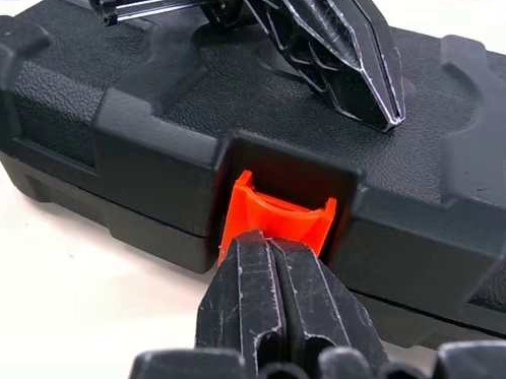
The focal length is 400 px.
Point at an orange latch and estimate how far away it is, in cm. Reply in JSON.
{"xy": [277, 211], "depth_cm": 9.7}
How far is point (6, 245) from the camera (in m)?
0.150
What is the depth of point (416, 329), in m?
0.121
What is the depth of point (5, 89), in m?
0.120
